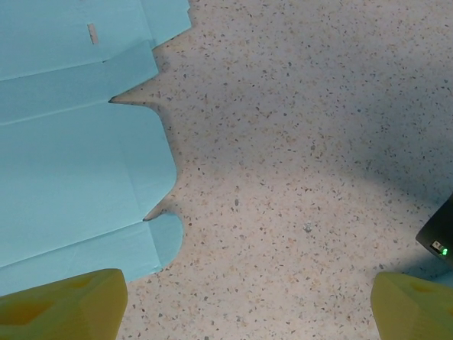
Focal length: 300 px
Would a gripper entering from the right border of the photo reach the green light at (x=444, y=252) sooner than one entering from the left border?
yes

Which edge of the photo, left or right, is the green light at (x=444, y=252) nearer to?
right

